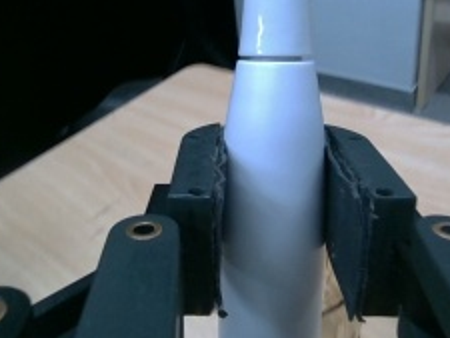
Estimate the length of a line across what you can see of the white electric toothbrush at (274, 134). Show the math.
True size ≈ 2.1 cm
Edges: (224, 133), (322, 135)
Apparent size = √((322 − 224)² + (135 − 133)²) = 98 px
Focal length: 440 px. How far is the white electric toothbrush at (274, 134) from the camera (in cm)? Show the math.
Distance from the camera = focal length × true size ÷ apparent size = 440 × 2.1 ÷ 98 = 9.4 cm
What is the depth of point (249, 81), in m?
0.09
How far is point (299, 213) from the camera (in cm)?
9.3
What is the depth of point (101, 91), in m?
1.55
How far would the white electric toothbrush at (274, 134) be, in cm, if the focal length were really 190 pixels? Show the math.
Distance from the camera = focal length × true size ÷ apparent size = 190 × 2.1 ÷ 98 = 4.1 cm
